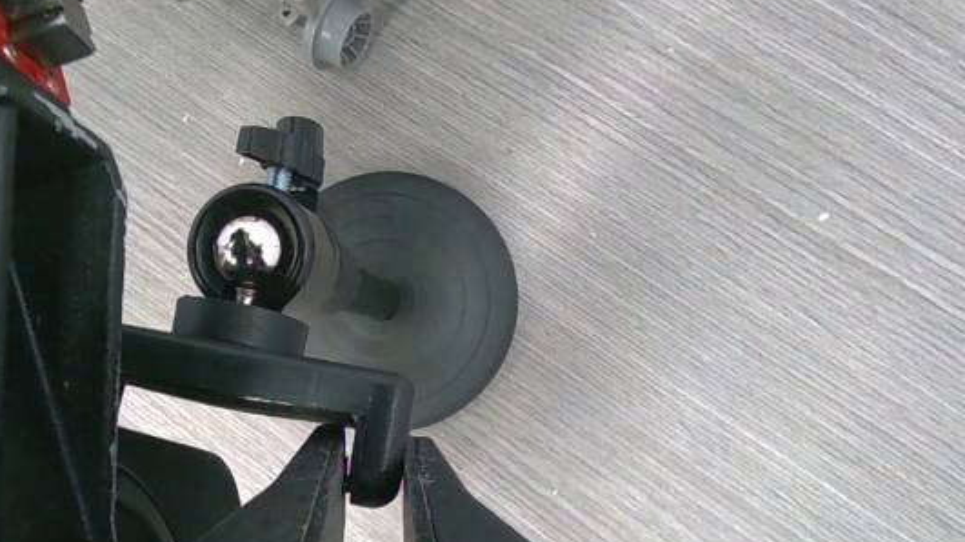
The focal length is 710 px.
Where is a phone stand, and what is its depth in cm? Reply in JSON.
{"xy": [429, 319], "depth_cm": 30.4}
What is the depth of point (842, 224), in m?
0.287
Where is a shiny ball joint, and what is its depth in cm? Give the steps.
Pixel: (248, 246)
Opposite edges: (227, 279), (268, 221)
Span in pixels = √((268 - 227)² + (279 - 221)²) = 71 px
Real span ≈ 1.4 cm
Distance = focal length · real span / span in pixels = 710 · 1.4 / 71 = 14.0 cm
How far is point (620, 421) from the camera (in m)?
0.303
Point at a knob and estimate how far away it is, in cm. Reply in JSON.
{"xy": [284, 146], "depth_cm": 14.6}
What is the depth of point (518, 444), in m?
0.310
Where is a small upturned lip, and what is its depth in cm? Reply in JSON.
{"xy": [380, 442], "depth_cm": 12.6}
